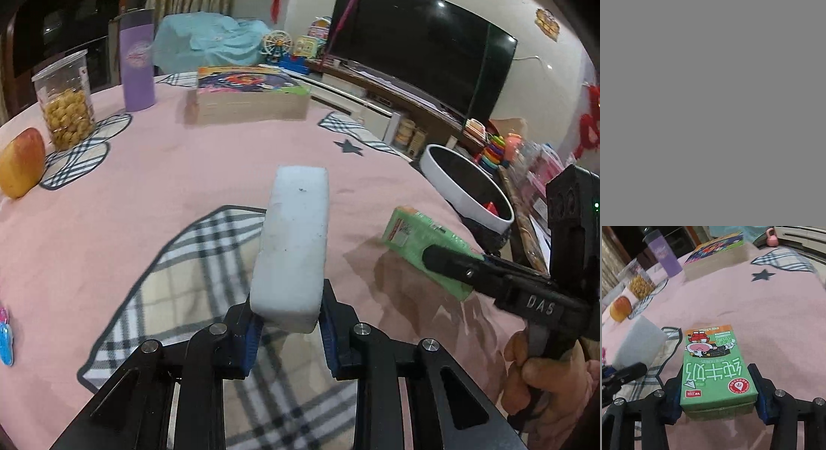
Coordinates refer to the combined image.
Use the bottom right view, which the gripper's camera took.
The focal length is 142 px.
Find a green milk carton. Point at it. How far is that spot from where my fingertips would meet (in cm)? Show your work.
Where the fingertips would meet: at (719, 368), depth ~ 12.9 cm
Green milk carton: at (715, 369), depth ~ 9.5 cm
Forward = object depth - fingertip depth = 9.5 - 12.9 = -3.4 cm
Right of the fingertips ~ -0.3 cm
Down from the fingertips ~ -0.9 cm
Straight-line distance = sqrt(forward**2 + right**2 + down**2) = sqrt((-3.4)**2 + (-0.3)**2 + (-0.9)**2) = 3.5 cm
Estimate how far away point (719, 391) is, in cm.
8.0
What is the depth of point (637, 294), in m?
0.470
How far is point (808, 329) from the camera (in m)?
0.133
